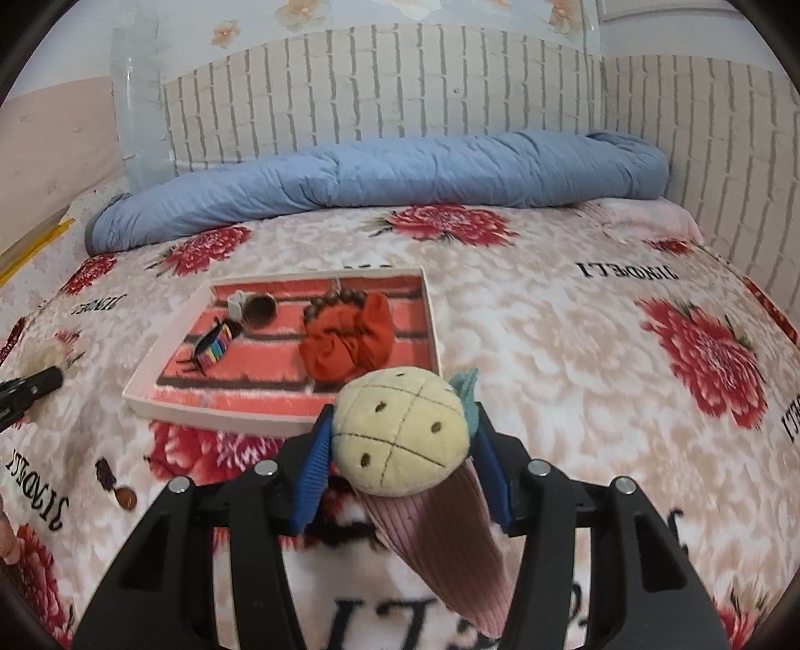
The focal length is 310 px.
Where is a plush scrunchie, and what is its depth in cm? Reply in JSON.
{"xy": [348, 341], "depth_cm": 28.9}
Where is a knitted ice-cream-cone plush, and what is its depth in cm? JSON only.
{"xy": [401, 429], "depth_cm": 9.3}
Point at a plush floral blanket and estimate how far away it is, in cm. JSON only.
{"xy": [640, 359], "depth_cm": 28.5}
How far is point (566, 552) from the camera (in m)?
0.043
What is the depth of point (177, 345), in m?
0.329
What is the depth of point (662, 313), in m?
0.354
